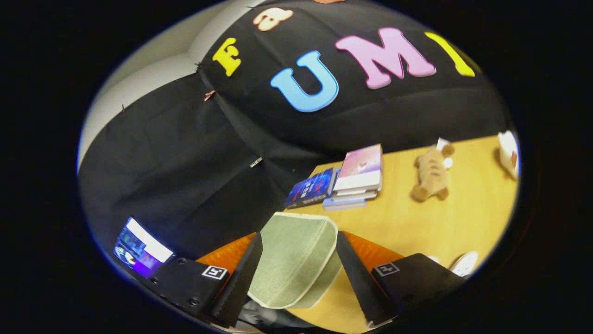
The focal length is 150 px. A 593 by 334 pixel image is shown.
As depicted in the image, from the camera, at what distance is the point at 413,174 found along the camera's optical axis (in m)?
0.465

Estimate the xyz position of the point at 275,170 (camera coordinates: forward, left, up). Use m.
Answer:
(1.218, 0.205, 0.019)

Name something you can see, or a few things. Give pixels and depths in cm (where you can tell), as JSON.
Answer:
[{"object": "dark blue book", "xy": [312, 188], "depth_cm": 68.2}, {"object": "brown plush toy", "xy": [432, 173]}, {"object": "lit screen", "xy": [141, 248]}, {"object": "wooden table", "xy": [440, 227]}, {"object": "grey-green fabric shoe", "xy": [296, 260], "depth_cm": 25.0}]

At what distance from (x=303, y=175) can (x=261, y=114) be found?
1.985 ft

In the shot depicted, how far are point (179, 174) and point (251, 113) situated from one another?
70.6cm

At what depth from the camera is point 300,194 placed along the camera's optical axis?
28.26 inches

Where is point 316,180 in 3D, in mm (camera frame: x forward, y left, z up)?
(723, -76, -39)

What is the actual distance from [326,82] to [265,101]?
1.446 ft

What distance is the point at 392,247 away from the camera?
29.9 cm

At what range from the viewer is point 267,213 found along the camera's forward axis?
110.8 cm

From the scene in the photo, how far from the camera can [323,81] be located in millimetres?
589

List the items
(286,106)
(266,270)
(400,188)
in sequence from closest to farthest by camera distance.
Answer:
(266,270), (400,188), (286,106)

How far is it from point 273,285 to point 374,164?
52.7cm

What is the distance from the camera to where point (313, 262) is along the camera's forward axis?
0.838 ft

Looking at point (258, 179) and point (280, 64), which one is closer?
point (280, 64)

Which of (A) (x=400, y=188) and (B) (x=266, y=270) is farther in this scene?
(A) (x=400, y=188)

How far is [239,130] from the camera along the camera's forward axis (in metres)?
1.101

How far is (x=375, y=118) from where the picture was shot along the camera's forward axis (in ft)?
1.942
